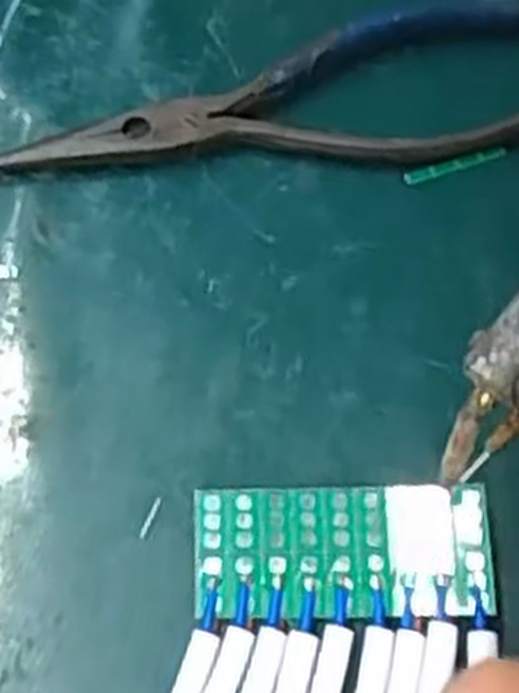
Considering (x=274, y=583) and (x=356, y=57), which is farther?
(x=356, y=57)

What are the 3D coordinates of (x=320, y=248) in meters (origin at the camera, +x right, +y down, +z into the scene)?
(0.016, -0.026, 0.289)

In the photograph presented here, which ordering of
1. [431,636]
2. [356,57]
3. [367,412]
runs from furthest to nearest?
1. [356,57]
2. [367,412]
3. [431,636]

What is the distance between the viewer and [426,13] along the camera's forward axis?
0.304 m

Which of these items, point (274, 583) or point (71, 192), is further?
point (71, 192)

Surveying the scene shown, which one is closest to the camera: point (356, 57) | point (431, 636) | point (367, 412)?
point (431, 636)

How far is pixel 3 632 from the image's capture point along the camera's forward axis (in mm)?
250

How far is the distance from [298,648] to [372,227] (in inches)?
4.19

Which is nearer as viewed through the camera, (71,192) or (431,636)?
(431,636)

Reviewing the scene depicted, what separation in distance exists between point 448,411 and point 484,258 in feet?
0.142

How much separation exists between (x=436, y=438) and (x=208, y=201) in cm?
8.4

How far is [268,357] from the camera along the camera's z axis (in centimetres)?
27.5

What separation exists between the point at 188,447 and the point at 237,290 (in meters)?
0.043

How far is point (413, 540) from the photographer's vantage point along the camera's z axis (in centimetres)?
25.1

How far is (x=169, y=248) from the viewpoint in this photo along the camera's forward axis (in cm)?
28.8

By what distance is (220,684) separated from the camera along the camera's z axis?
0.243 metres

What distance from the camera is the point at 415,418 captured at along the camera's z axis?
0.269 m

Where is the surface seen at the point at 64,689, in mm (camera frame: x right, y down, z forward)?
(-41, 71, 245)

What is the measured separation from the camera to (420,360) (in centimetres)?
27.5

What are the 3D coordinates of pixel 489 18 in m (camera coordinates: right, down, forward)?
(0.065, -0.093, 0.307)

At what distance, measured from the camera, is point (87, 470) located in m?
0.265

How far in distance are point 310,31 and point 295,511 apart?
0.462 feet

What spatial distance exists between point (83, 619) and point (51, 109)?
13.7 centimetres
